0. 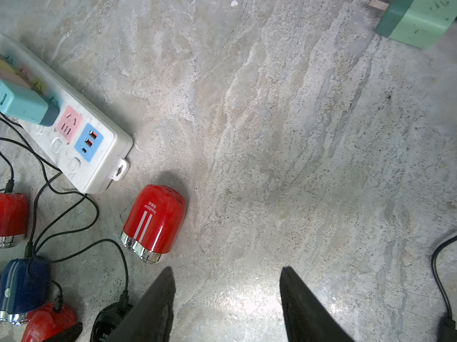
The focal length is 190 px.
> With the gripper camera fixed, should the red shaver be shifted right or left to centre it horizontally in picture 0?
right
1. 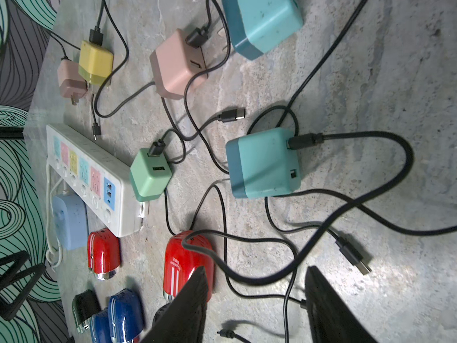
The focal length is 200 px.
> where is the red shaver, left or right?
left
